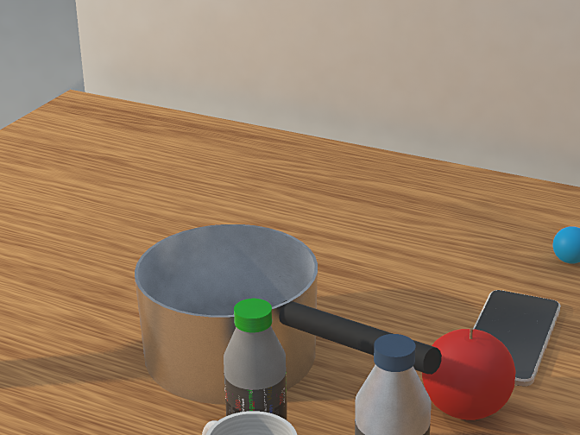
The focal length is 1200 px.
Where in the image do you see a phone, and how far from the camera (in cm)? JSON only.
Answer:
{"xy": [520, 328], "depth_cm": 117.6}

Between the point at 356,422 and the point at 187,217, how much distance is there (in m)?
0.559

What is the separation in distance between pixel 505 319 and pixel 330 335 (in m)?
0.251

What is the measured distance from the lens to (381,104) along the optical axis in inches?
62.85

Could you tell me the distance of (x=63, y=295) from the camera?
125.8 cm

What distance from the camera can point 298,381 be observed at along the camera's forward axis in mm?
1115

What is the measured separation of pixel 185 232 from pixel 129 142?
0.448m

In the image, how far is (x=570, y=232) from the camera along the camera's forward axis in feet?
4.204

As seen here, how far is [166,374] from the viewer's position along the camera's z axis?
1098 mm

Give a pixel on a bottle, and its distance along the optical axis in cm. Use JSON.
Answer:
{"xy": [255, 362], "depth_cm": 94.9}

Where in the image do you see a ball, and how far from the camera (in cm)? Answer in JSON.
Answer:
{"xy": [571, 244], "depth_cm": 127.6}

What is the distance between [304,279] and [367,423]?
11.72 inches

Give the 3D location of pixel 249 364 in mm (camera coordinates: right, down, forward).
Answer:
(-32, 116, 950)

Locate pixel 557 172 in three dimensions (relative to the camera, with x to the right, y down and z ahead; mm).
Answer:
(336, -57, 1521)

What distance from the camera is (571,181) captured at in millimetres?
1518

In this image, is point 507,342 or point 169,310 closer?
point 169,310

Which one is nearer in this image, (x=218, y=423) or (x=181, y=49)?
(x=218, y=423)

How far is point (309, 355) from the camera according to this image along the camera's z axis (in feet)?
3.683

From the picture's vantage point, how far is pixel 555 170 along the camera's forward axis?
152.1 cm

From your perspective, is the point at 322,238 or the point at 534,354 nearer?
the point at 534,354
